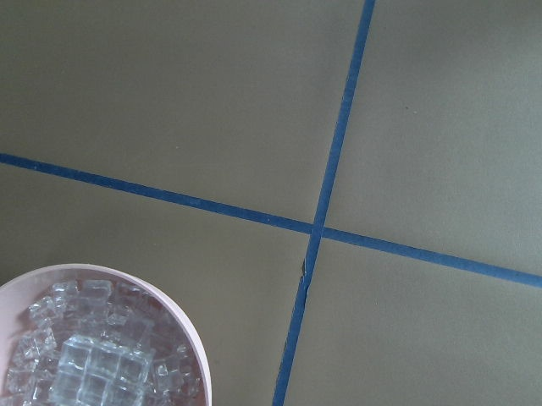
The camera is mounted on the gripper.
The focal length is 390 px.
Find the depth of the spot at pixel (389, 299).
360 mm

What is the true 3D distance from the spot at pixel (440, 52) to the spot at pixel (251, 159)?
212 mm

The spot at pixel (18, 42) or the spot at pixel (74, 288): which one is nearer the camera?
The spot at pixel (74, 288)

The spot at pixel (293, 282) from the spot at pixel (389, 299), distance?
90 mm

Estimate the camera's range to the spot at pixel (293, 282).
367 mm

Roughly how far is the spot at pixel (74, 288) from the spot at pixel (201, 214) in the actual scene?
125 mm

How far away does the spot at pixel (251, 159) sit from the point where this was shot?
382 mm

